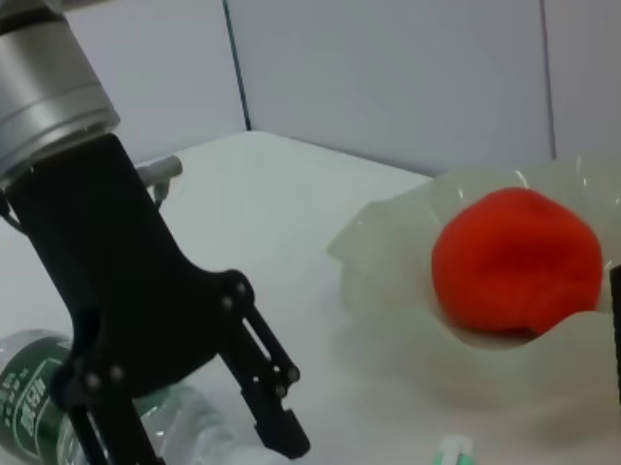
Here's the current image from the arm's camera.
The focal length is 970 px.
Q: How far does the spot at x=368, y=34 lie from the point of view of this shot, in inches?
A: Roughly 30.3 inches.
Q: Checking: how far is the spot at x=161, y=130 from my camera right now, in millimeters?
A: Estimated at 937 millimeters.
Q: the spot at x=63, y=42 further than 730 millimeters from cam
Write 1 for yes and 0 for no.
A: 0
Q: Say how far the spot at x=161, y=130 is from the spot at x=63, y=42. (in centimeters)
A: Approximately 60.5 centimeters.
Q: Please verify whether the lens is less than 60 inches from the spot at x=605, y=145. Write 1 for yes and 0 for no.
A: 1
